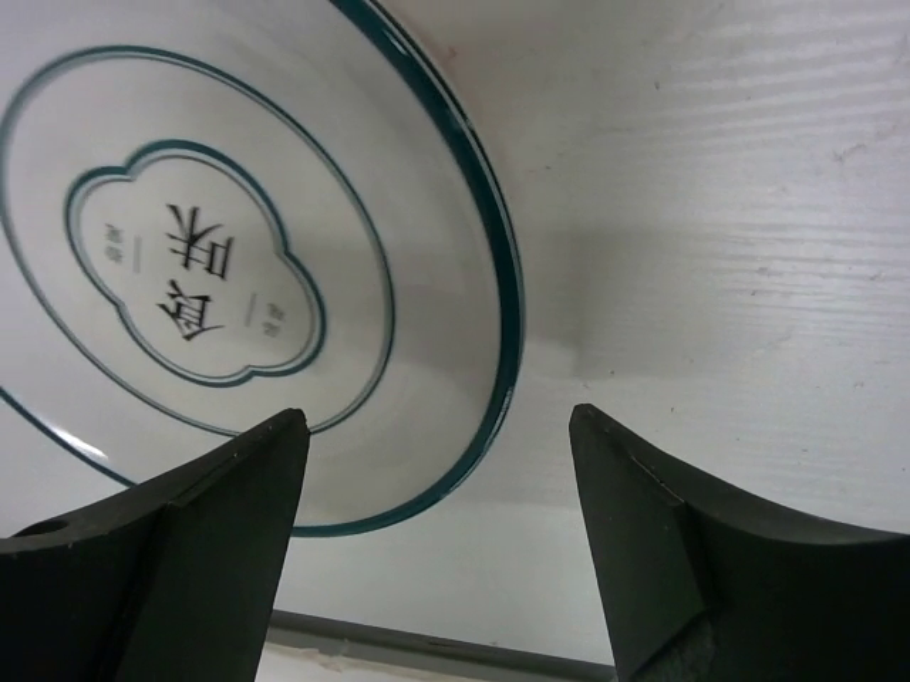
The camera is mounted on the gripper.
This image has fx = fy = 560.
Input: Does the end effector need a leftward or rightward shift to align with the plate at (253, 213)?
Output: Left.
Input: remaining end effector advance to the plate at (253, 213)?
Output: 44 millimetres.
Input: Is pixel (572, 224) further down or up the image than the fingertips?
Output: Up.
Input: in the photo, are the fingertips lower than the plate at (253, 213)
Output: Yes.
